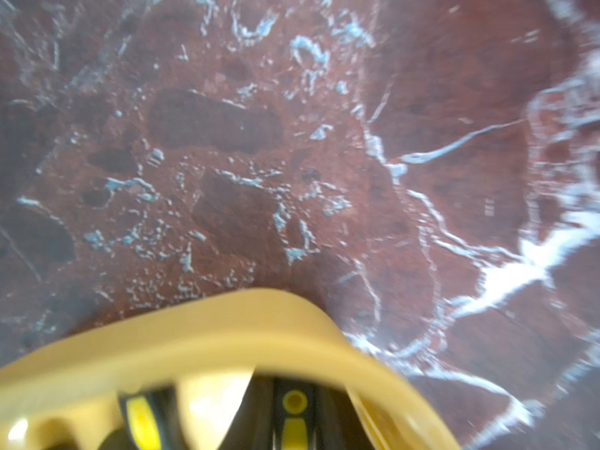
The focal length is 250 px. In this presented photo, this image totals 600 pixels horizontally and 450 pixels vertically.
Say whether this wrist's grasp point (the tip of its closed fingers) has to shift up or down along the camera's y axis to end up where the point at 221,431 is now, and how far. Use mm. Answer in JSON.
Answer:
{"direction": "down", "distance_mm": 32}

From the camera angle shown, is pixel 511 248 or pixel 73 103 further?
pixel 511 248

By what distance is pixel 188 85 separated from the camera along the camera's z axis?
0.100 metres

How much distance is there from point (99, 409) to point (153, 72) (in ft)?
0.418

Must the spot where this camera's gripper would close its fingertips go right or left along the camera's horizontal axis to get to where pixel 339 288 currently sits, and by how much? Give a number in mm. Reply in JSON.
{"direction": "right", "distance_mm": 20}

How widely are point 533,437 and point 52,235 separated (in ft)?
0.791

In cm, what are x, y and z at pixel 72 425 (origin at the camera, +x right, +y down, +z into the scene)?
(-9.2, 7.6, 9.9)

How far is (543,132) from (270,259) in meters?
0.137

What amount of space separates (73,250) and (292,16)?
0.412ft

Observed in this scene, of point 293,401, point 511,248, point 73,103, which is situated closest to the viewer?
point 293,401

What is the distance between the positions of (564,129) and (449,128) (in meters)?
0.057

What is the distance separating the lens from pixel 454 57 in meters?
0.111

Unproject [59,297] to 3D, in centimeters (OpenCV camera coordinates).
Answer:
(-9.8, 2.8, 10.0)

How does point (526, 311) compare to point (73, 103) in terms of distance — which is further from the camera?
point (526, 311)

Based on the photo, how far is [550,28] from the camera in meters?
0.115

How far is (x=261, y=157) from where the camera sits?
0.105 meters

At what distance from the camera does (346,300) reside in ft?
0.375

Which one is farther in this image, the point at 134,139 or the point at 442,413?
the point at 442,413

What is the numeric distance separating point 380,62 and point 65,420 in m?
0.189

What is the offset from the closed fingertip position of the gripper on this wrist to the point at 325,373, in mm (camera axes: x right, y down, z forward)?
(10, -6, -16)

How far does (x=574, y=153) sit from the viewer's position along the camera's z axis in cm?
12.2

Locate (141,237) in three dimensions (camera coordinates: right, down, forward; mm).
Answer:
(-65, 5, 102)

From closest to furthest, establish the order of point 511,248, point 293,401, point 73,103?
point 293,401 → point 73,103 → point 511,248

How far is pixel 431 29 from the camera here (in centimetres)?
10.9

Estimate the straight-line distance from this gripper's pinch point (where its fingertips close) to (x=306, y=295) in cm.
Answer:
2.7

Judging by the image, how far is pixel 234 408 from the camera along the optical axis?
0.106 m

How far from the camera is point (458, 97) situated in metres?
0.113
